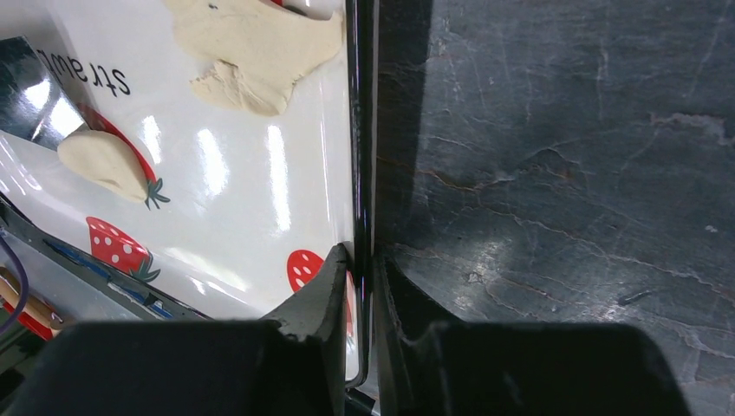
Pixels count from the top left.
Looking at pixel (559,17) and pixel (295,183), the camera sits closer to pixel (559,17).
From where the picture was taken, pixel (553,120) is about 9.1 centimetres away.
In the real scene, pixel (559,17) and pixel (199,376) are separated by 9.0 centimetres, point to point.
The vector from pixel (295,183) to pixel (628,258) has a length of 11.1 centimetres.
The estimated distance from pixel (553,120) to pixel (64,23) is 18.9 centimetres.
